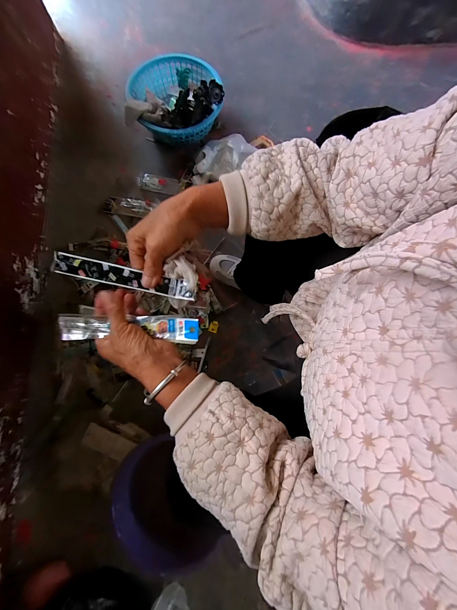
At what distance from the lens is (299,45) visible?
1000mm

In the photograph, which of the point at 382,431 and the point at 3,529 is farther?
the point at 3,529

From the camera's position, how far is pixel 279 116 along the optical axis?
3.046 feet

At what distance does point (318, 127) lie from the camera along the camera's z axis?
36.40 inches

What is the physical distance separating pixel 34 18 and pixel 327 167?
4.217ft

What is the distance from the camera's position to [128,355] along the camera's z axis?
254mm

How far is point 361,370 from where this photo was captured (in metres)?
0.172

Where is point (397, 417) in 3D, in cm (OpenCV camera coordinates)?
(9.8, 6.5, 13.6)

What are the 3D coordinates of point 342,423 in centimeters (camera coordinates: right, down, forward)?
(8.7, 9.0, 18.0)

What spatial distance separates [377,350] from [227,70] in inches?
48.11

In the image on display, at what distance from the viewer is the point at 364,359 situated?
0.171 m

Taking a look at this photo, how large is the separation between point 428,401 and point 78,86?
143.7 cm

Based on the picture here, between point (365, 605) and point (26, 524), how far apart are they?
0.938 m

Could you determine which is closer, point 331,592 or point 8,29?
point 331,592

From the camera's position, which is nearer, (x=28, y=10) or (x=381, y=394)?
(x=381, y=394)

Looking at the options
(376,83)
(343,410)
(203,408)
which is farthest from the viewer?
(376,83)

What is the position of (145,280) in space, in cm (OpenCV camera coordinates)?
(-10.1, -3.0, 28.7)

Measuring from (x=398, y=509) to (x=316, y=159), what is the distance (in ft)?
1.017

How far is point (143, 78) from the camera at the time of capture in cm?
83.4

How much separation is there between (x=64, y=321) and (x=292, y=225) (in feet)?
1.018

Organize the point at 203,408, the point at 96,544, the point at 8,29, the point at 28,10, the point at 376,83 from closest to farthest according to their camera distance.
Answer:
the point at 203,408 → the point at 96,544 → the point at 8,29 → the point at 28,10 → the point at 376,83

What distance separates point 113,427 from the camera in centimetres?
69.1

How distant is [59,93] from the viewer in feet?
2.973
